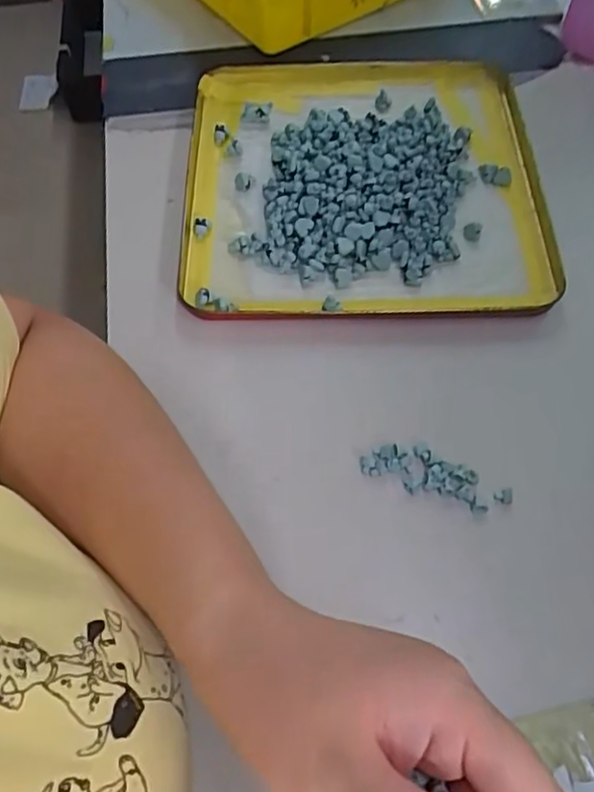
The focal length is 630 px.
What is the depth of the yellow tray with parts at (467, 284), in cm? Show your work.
Edges: (184, 195), (543, 190)
Real size: about 25.0 cm
Size in the image = sqrt((543 - 184)^2 + (195 - 190)^2) = 359 px
Depth = focal length * real size / size in the image = 630 * 25.0 / 359 = 43.9 cm
